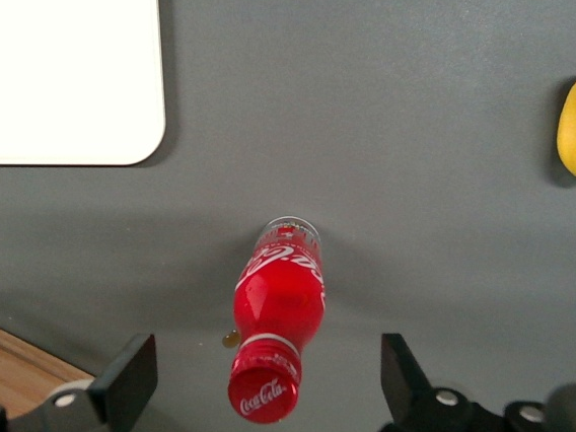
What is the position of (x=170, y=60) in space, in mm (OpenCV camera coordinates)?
(-90, -119, 296)

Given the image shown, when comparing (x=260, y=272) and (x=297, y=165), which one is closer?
(x=260, y=272)

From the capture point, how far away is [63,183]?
1.051 ft

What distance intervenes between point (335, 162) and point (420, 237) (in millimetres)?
94

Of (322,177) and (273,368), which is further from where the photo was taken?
(322,177)

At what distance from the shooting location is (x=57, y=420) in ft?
0.295

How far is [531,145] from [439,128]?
0.074m

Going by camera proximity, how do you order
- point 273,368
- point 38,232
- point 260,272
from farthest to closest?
point 38,232, point 260,272, point 273,368

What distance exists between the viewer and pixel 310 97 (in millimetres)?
299

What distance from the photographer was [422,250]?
32.4cm

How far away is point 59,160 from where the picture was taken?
0.312 m

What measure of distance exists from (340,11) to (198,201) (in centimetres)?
18.2

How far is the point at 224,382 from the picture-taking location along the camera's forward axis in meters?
0.359

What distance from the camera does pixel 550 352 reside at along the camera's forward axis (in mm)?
341

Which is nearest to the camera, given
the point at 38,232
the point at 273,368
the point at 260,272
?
the point at 273,368

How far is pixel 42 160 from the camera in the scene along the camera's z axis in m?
0.312

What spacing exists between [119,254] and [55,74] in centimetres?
15.1

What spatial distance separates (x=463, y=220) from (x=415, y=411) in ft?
0.837

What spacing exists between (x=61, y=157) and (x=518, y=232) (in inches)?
14.81

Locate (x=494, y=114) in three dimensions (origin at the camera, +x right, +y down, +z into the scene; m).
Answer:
(0.159, -0.078, 0.297)

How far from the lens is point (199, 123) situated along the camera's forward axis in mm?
306

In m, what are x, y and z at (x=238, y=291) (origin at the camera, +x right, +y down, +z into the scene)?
(-0.027, 0.042, 0.219)

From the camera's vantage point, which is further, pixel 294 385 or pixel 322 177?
pixel 322 177
